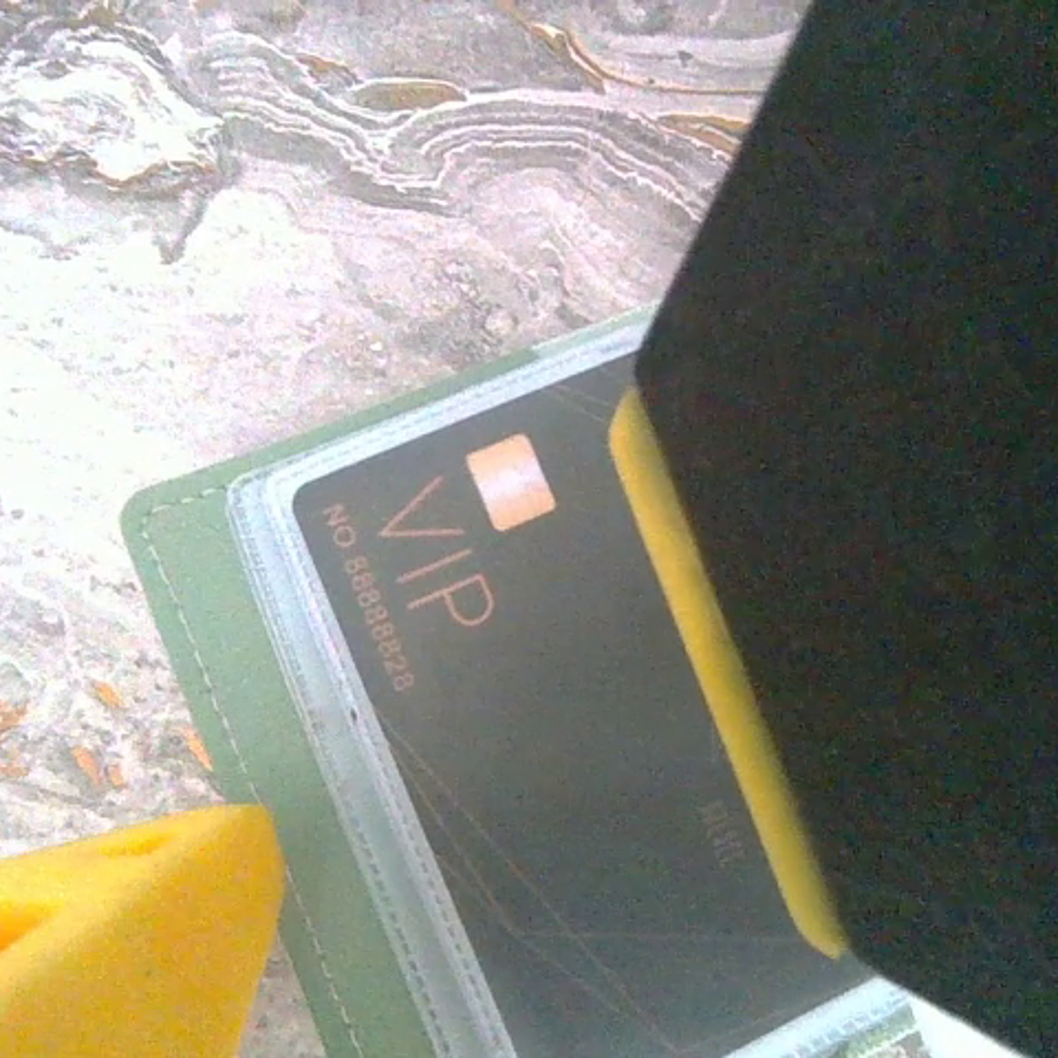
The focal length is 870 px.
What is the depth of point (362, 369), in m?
0.12
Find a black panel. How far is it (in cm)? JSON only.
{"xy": [1041, 508], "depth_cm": 3.3}
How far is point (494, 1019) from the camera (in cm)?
10.4
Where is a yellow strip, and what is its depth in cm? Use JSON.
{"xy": [713, 662], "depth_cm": 5.2}
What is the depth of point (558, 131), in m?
0.13
